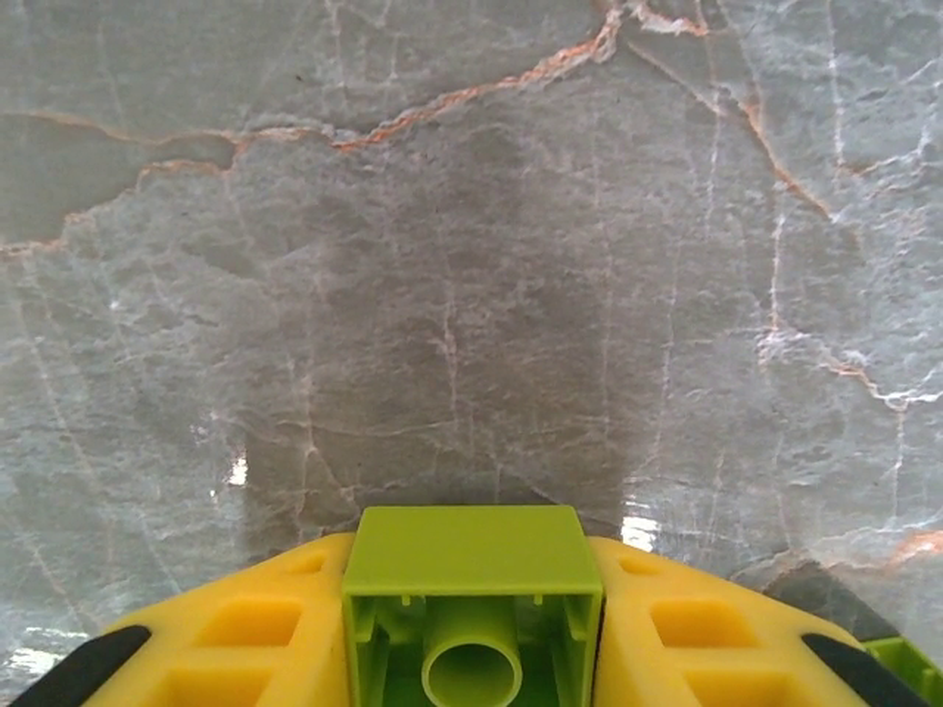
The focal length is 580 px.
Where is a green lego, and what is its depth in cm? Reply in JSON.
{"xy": [473, 603], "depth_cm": 7.7}
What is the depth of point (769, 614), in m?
0.066
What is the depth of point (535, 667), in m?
0.087
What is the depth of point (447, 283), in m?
0.084
